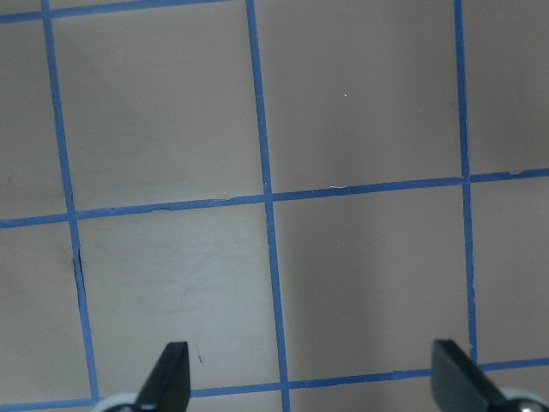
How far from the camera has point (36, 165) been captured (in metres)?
0.479

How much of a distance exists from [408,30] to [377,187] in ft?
0.618

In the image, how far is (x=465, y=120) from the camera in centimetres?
47.6

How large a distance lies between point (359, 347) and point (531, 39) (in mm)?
425

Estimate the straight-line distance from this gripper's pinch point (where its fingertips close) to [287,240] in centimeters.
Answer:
32.7

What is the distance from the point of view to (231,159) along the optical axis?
47.9 cm

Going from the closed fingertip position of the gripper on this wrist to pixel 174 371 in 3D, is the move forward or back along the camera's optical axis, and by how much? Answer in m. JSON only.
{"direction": "back", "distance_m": 0.035}

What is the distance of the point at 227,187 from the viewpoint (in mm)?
482

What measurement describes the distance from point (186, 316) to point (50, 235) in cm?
19.4

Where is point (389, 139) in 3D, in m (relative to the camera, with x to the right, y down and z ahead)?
(0.134, -0.079, 0.478)

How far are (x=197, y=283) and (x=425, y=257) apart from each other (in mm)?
284

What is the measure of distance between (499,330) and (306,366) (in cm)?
24.6

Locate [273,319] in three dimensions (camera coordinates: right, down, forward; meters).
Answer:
(-0.006, 0.143, 0.495)

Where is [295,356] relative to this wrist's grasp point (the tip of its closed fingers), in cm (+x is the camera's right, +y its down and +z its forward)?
(1.0, 13.2, 33.8)

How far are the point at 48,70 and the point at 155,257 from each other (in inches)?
10.11

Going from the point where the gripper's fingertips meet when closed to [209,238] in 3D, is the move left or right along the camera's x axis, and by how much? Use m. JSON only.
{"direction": "left", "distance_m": 0.096}

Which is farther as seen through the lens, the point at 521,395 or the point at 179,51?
the point at 521,395

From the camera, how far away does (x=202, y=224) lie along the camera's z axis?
48.6 cm

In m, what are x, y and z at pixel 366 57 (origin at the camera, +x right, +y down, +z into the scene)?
(0.105, -0.175, 0.471)

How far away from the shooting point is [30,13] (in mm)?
465

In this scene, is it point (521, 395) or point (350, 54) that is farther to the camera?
point (521, 395)

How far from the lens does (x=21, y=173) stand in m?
0.480

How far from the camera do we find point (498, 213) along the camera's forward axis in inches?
19.11

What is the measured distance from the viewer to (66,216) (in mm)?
484
